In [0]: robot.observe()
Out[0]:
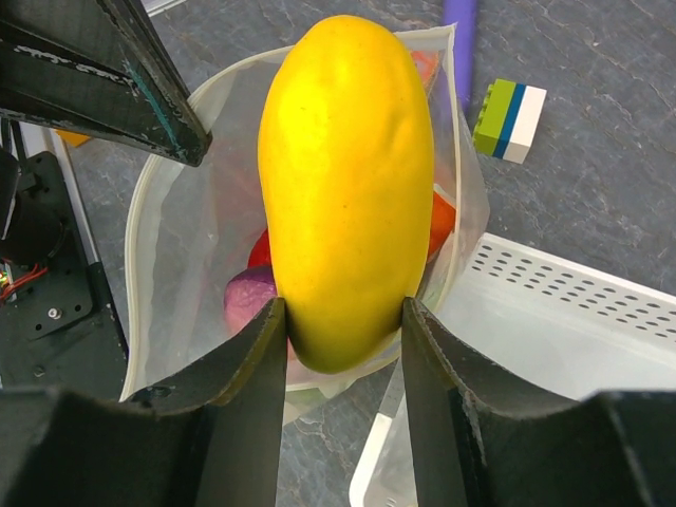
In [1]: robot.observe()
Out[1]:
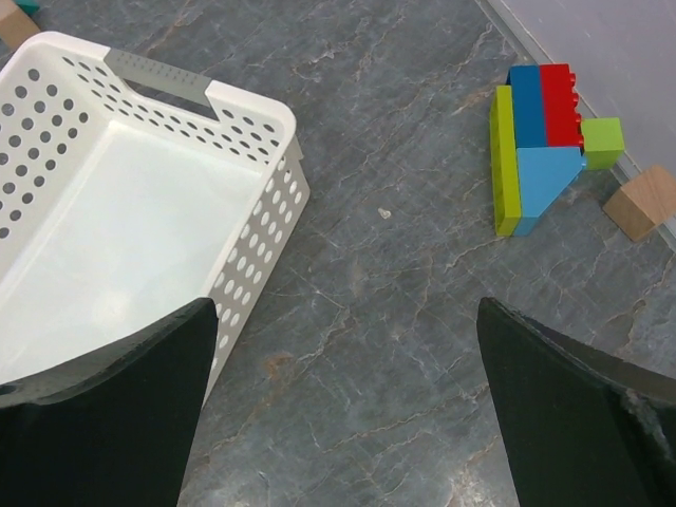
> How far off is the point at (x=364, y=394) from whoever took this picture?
Approx. 27.9 cm.
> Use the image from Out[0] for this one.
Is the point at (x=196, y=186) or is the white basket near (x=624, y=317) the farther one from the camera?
The white basket near (x=624, y=317).
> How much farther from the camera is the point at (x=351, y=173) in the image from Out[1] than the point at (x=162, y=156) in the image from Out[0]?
15.1 cm.
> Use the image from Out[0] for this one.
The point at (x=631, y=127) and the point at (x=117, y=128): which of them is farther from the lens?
The point at (x=631, y=127).
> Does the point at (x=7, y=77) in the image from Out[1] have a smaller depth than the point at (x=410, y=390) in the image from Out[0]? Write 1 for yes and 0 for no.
0
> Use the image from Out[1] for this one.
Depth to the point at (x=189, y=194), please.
Approx. 34.4 cm.
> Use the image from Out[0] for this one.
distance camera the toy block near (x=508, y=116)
Approx. 41.1 cm.
